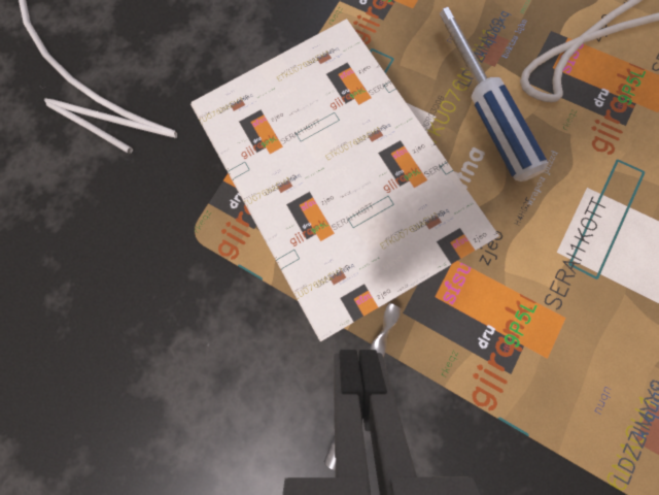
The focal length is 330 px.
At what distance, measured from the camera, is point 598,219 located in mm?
225

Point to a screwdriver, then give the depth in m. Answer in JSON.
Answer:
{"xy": [499, 112], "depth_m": 0.220}

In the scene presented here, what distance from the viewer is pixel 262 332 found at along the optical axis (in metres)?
0.224

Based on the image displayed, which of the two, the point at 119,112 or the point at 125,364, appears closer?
the point at 125,364

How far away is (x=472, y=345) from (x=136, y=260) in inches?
9.28

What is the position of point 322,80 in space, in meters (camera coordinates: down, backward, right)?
(-0.108, -0.218, -0.004)

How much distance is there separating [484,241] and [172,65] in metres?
0.267

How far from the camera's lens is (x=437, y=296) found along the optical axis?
0.724ft

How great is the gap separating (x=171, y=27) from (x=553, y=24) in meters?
0.300

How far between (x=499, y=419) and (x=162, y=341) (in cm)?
22.3

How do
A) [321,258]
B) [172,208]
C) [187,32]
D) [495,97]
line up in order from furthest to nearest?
1. [187,32]
2. [172,208]
3. [495,97]
4. [321,258]

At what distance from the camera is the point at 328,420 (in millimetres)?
211

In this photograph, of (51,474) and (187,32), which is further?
(187,32)

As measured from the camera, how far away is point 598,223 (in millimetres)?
224

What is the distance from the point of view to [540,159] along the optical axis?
0.212 m

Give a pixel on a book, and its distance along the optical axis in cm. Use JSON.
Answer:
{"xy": [340, 177], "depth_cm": 20.5}

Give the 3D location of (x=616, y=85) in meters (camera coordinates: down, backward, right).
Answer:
(-0.117, -0.242, 0.208)

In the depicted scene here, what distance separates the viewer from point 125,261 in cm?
23.8

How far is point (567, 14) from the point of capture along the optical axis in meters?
0.255
